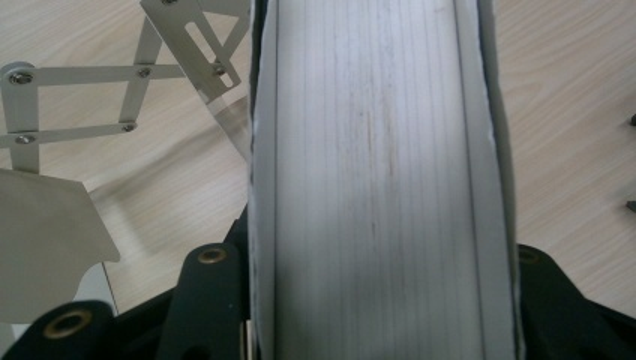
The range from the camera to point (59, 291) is 7.5in.
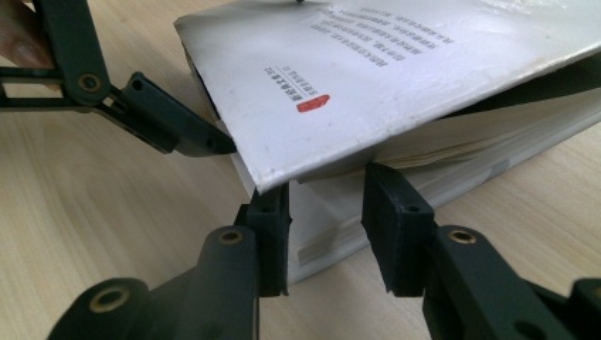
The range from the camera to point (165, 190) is 6.2in.
